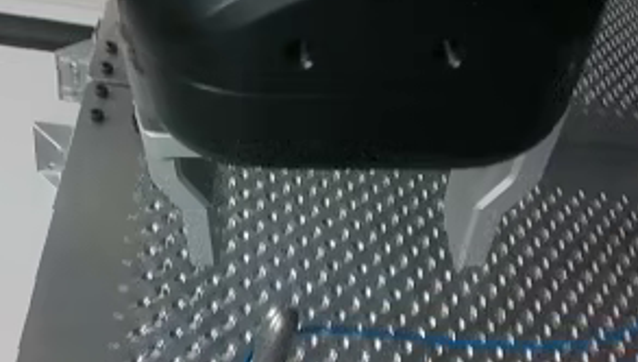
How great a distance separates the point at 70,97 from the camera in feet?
1.880

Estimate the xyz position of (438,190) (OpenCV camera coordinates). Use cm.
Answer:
(9.3, 0.8, 52.0)

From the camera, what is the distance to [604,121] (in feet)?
2.127

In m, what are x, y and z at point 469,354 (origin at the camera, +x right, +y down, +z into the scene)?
(0.094, 0.109, 0.415)

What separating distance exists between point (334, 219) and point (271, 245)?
56 mm

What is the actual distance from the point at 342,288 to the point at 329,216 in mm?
63

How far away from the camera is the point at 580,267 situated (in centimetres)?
49.3

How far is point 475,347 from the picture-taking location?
418 millimetres

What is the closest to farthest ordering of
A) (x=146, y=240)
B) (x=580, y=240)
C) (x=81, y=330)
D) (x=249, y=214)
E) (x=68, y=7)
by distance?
(x=81, y=330) → (x=146, y=240) → (x=249, y=214) → (x=580, y=240) → (x=68, y=7)

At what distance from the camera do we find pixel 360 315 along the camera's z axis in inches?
16.34

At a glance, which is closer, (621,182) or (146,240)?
(146,240)

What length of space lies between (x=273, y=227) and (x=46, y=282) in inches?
5.86

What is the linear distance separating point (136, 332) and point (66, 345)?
38 mm

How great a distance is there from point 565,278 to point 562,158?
141 mm

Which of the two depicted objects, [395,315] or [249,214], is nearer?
[395,315]

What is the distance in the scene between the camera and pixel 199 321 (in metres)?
0.385

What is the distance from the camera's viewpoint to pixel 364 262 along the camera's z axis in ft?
1.468

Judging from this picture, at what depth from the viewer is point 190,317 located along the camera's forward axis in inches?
15.18

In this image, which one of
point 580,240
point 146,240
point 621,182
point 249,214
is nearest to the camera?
point 146,240

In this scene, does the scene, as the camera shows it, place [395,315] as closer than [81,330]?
No

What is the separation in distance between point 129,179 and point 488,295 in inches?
10.18

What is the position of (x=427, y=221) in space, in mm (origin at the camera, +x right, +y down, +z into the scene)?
(80, 30, 491)

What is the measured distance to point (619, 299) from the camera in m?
0.481
